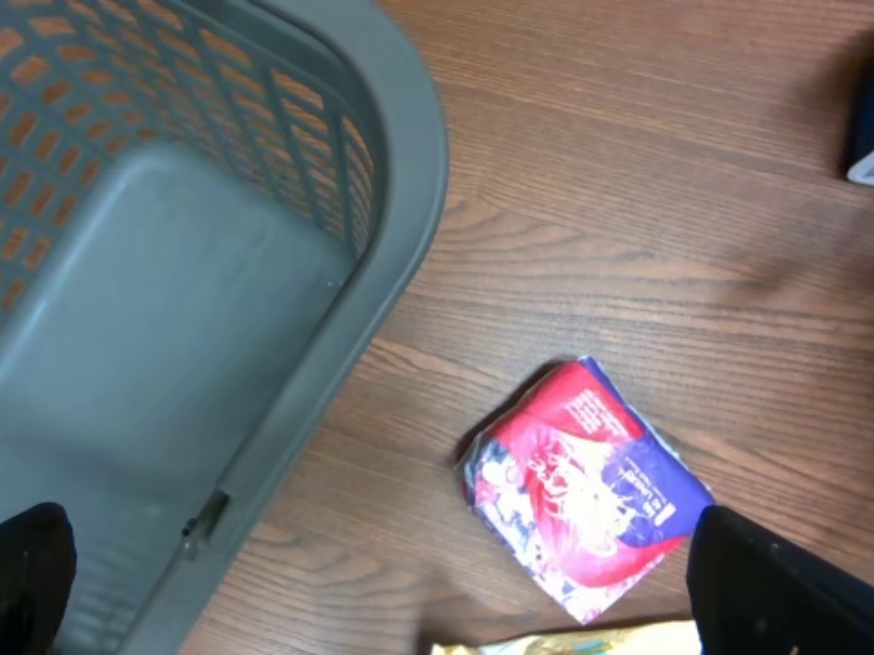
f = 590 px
Of left or right, which half of the picture lacks the packet located at (581,490)? Answer: Left
If you stood where the camera is, facing the same way, which way, right or left, would you turn your head to look straight at the packet located at (581,490)? Answer: Right
